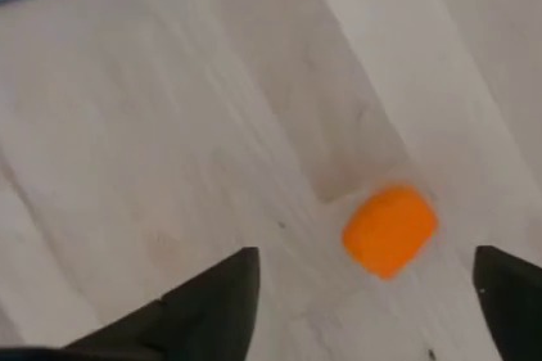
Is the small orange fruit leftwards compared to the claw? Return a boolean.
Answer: False
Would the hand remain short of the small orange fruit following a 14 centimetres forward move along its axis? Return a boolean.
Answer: False
